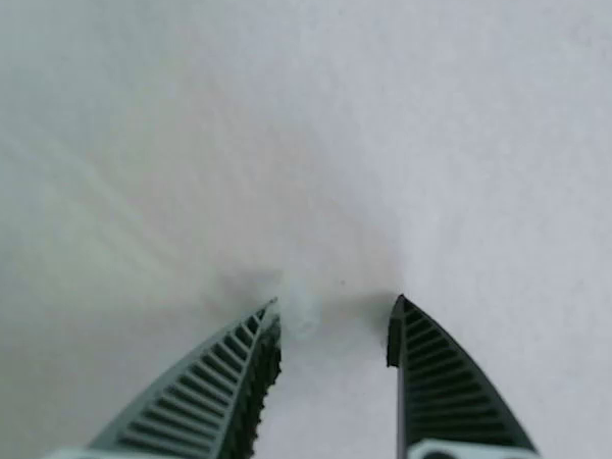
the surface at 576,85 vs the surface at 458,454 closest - The surface at 458,454
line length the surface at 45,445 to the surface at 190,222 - 9.1 centimeters
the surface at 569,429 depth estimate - 14.8 centimeters
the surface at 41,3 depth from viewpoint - 14.0 centimeters
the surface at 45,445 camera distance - 15.5 centimeters
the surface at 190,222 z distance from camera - 14.6 centimeters
